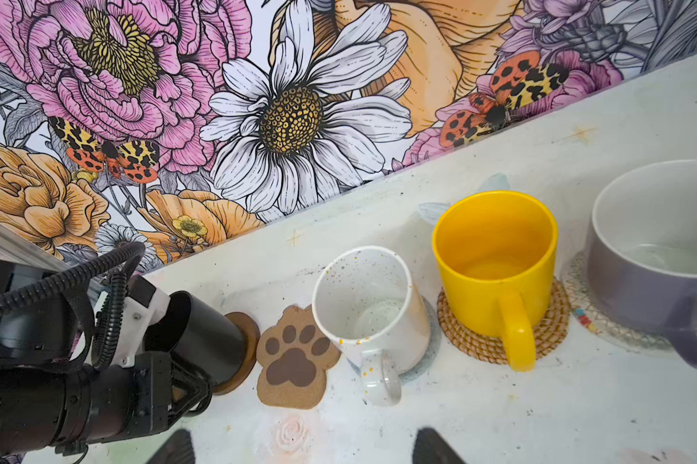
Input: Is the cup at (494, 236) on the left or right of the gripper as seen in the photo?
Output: right
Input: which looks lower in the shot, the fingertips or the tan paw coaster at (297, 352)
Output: the fingertips
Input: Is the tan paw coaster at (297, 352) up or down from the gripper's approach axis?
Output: down
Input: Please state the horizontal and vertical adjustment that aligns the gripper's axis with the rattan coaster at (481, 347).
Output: 0.167 metres right, then 0.108 metres down
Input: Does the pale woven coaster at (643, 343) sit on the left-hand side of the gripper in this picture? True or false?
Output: false
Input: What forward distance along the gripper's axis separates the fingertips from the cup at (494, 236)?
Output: 0.195 metres
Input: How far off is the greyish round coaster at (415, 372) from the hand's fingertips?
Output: 0.245 metres
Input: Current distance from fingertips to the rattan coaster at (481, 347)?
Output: 0.259 metres
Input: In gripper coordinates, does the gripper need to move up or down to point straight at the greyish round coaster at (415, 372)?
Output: down
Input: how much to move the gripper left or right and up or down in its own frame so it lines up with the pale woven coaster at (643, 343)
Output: 0.258 metres right, then 0.069 metres down
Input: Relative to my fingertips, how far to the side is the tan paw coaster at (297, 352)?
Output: 0.002 metres left
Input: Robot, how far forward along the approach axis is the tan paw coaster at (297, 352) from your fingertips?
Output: 0.238 metres
